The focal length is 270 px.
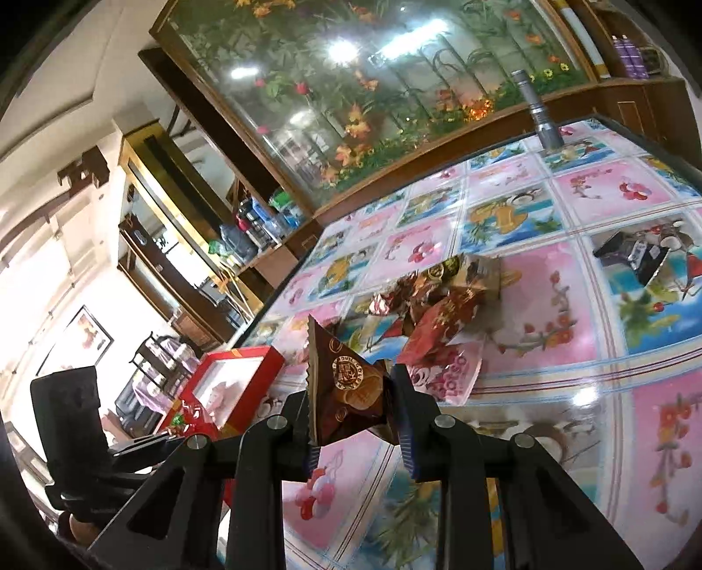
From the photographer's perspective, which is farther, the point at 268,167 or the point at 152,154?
the point at 152,154

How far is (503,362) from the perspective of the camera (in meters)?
0.162

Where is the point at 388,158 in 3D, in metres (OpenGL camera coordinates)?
(0.160, 0.754, -1.269)

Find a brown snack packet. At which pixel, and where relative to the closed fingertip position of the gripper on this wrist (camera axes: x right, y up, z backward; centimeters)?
(347, 395), offset (-0.5, 0.3, 3.7)

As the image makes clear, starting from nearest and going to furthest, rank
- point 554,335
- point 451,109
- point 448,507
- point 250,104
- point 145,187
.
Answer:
point 448,507
point 554,335
point 451,109
point 250,104
point 145,187

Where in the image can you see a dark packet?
(636, 257)

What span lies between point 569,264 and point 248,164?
1910mm

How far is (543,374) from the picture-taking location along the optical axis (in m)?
0.135

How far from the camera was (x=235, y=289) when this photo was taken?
217.8 centimetres

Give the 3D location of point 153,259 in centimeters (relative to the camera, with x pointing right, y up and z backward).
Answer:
(-296.6, 60.9, -306.4)

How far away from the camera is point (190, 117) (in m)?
1.270

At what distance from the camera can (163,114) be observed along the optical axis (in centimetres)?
201.8

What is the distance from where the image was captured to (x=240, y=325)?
3.921m

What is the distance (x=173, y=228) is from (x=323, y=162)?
1.694m

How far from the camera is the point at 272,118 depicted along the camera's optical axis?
1.276m

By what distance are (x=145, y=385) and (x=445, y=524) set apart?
3.675 metres

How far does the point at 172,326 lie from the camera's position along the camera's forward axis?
4.201 m

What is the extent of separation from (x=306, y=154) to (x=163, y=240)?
3.594 m

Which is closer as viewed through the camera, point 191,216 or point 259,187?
point 259,187
